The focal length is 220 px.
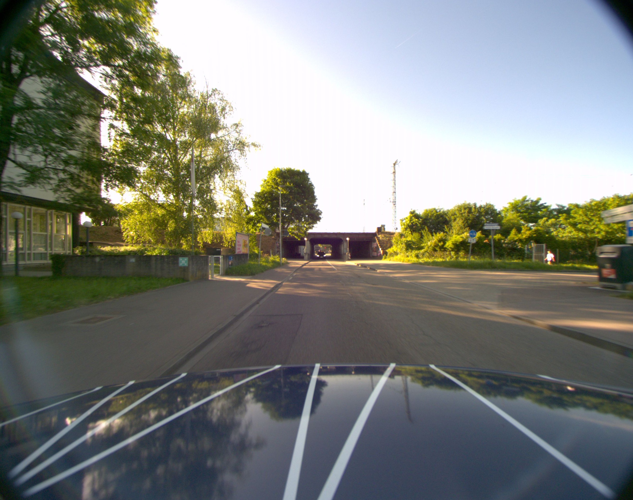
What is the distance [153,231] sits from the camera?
20442 mm

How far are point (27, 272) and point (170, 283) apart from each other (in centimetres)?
1342

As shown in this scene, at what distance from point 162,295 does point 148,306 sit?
5.11 feet

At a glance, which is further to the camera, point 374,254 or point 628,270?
point 374,254

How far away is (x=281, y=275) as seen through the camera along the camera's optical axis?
15221mm

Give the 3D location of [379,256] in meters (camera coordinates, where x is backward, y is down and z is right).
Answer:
(-43.14, 0.75, 11.91)

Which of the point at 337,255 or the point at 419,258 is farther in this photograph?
the point at 337,255

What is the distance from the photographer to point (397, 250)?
115 ft

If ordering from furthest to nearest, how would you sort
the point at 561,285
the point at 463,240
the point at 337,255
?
the point at 337,255 → the point at 463,240 → the point at 561,285

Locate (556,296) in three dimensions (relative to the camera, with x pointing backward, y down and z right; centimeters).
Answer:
(-785, 154, 842)

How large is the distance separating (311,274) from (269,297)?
7.72 m

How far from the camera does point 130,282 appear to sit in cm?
948

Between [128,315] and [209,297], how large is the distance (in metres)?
2.34

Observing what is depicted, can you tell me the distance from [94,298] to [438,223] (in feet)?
146

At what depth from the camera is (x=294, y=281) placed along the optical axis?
496 inches

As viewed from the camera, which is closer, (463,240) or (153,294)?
(153,294)

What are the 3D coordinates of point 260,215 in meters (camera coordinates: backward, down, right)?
(-26.98, -4.49, -6.97)

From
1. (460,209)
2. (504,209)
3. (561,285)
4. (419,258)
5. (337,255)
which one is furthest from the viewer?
(337,255)

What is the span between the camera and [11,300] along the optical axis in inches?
219

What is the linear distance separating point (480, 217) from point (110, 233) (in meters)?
58.1

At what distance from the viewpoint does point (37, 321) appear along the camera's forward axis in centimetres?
481

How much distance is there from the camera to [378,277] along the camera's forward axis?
15027mm

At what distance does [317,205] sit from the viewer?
1160 inches
